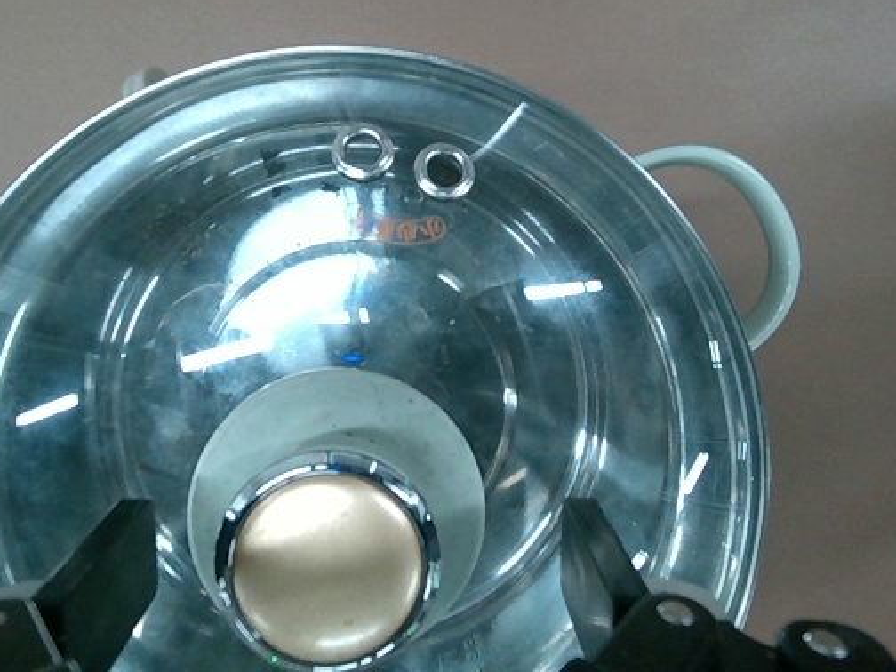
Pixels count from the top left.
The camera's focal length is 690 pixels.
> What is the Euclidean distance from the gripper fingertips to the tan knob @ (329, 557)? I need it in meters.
around 0.023 metres
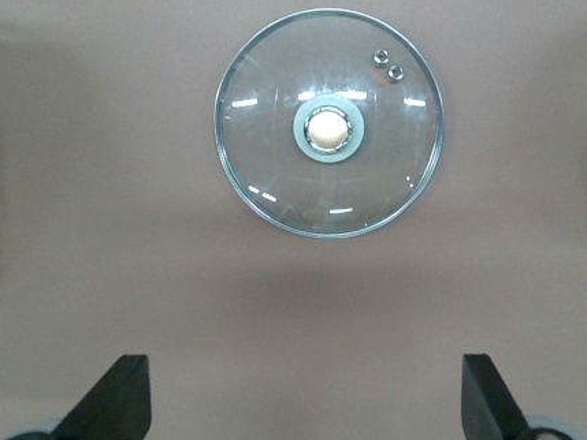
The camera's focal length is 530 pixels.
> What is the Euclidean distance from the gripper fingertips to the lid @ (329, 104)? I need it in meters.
around 0.395 metres
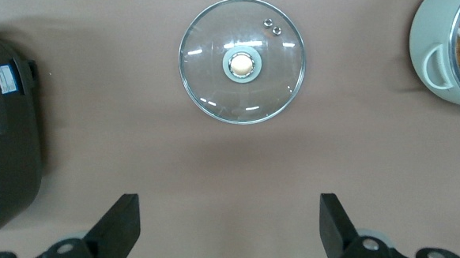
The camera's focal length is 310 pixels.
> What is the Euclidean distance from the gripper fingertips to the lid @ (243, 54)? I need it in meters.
around 0.402 metres
